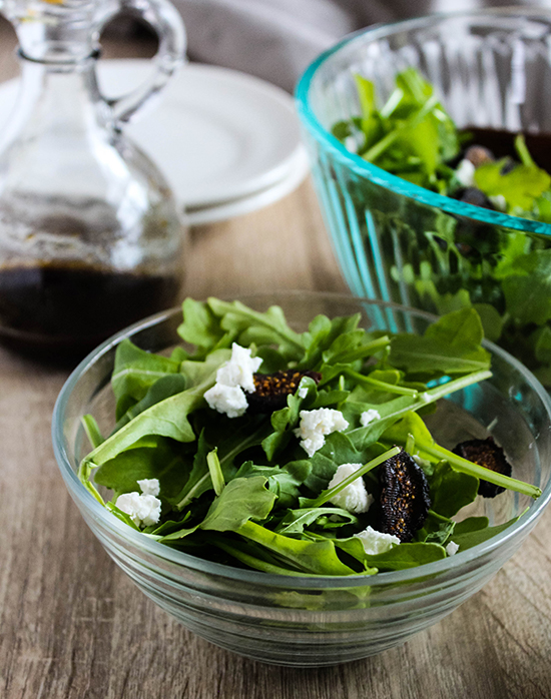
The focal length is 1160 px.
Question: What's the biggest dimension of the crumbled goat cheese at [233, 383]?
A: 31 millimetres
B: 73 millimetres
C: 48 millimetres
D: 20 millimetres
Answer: D: 20 millimetres

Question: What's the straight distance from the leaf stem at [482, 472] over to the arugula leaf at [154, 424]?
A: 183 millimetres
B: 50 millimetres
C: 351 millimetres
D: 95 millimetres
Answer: D: 95 millimetres

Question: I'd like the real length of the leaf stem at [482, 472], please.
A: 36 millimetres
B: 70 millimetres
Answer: A: 36 millimetres

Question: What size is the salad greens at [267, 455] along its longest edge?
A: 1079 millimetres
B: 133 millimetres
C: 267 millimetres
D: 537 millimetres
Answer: B: 133 millimetres

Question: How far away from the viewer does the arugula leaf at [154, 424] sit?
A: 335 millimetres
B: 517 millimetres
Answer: A: 335 millimetres

